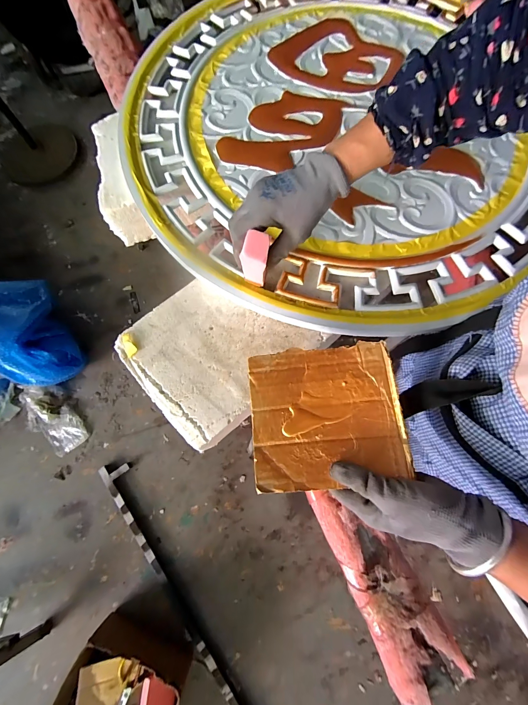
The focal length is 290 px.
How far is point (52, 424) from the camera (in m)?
1.194
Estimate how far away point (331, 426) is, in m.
0.312
